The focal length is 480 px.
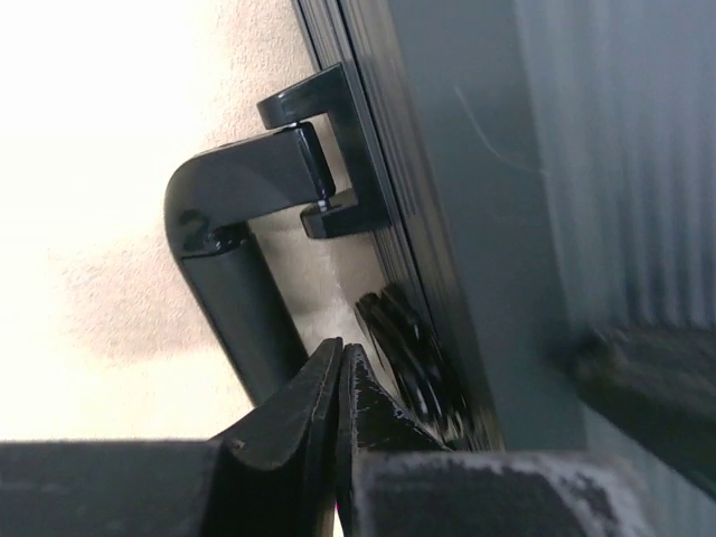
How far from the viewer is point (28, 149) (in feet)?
0.44

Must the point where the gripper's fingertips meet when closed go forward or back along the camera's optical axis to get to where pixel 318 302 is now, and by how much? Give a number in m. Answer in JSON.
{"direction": "forward", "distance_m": 0.022}

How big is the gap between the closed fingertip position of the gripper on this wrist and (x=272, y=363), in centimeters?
2.2

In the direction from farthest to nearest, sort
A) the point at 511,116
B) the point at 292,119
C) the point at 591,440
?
the point at 292,119 > the point at 591,440 > the point at 511,116

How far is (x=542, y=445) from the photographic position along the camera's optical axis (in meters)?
0.09

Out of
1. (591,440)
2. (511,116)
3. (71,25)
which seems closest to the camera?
(511,116)

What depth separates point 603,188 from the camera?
65 millimetres

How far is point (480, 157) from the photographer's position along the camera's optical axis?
0.213 ft

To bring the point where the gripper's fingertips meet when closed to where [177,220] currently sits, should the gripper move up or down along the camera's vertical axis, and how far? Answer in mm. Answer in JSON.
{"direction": "up", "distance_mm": 38}

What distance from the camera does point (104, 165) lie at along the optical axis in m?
0.14

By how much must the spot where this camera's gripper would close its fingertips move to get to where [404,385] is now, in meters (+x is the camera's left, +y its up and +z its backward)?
(-0.016, -0.004, 0.030)

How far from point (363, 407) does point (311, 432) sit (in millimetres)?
14

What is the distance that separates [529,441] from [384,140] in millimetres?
60

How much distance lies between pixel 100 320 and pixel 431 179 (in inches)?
5.13

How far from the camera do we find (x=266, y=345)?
0.15m

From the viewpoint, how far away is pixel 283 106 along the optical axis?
103 millimetres

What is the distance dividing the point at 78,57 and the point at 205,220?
0.184 feet

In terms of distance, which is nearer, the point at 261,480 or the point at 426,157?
the point at 261,480

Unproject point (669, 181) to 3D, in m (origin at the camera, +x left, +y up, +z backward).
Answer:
(-0.044, 0.012, -0.067)

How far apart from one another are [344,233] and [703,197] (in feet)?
0.23

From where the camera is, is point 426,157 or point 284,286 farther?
point 284,286

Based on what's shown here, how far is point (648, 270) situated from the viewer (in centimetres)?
7.1

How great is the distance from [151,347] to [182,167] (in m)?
0.07

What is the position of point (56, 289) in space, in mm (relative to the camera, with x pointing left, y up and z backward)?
(93, -6, -149)

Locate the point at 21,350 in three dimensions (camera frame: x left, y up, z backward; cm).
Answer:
(10.6, -2.6, -15.3)

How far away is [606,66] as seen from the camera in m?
0.06

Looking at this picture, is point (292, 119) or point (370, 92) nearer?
point (370, 92)
